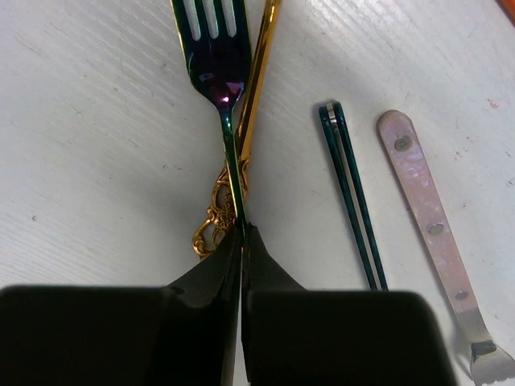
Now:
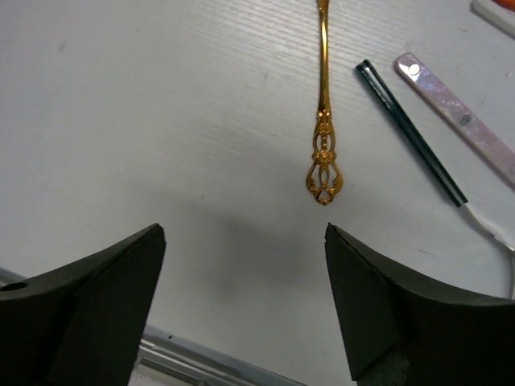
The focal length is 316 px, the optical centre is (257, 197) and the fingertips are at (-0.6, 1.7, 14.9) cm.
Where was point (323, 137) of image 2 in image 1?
[229, 191]
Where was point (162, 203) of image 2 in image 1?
out of view
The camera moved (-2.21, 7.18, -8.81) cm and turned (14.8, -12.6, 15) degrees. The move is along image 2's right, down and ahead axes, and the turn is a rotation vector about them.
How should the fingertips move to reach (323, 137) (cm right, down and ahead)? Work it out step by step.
Same point in image 1: (229, 191)
Lens distortion: small
Without the rotation = (229, 191) rotated by (-14.8, 12.6, -15) degrees = (309, 272)
Parallax in y = 272 − 137 = 135 px
Pixels from centre = 272 − 197 = 75 px
Depth = (focal length × move down − pixels from centre × move ahead) ÷ parallax = (316 × 7.18 − 75 × (-8.81)) ÷ 135 = (2268.88 − (-660.75)) ÷ 135 = 2929.63 ÷ 135 = 21.7 cm
Right of the camera = (x − centre x) × depth ÷ focal length = (323 − 257) × 21.7 ÷ 316 = 4.5 cm
Down from the camera = (y − centre y) × depth ÷ focal length = (137 − 197) × 21.7 ÷ 316 = -4.1 cm
Offset = (right, down, depth) − fingertips = (4.5, -4.1, 21.7) − (-0.6, 1.7, 14.9) = (5.1, -5.8, 6.8) cm
Between the fingers? no
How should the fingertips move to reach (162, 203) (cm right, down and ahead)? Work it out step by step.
Same point in image 1: out of view, so can't triangulate
Estimated depth ≈ 24.6 cm
Right of the camera = (x − centre x) × depth ÷ focal length = (162 − 257) × 24.6 ÷ 316 = -7.4 cm
Down from the camera = (y − centre y) × depth ÷ focal length = (203 − 197) × 24.6 ÷ 316 = 0.5 cm
Offset = (right, down, depth) − fingertips = (-7.4, 0.5, 24.6) − (-0.6, 1.7, 14.9) = (-6.8, -1.2, 9.7) cm
Between the fingers? no
